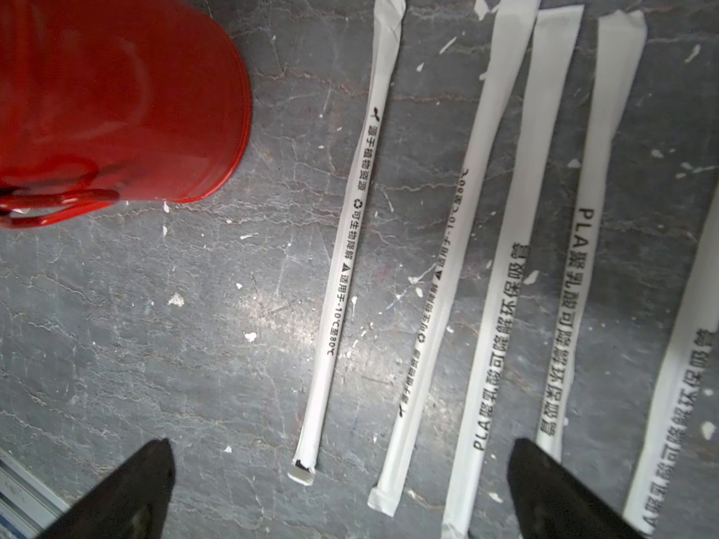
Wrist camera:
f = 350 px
Input: Left or right: where is the red can relative to the jaws? Answer in JSON.
Output: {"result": "left"}
Input: Tell me the along-axis distance from the gripper's tips to the red can. (Unit: centimetres) Answer in JSON.
Output: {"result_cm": 4.0}
Input: How much higher or lower than the tool line is the red can, as seen by the wrist camera (centimetres)? Answer in JSON. Positive means down.
Output: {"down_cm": -8.4}
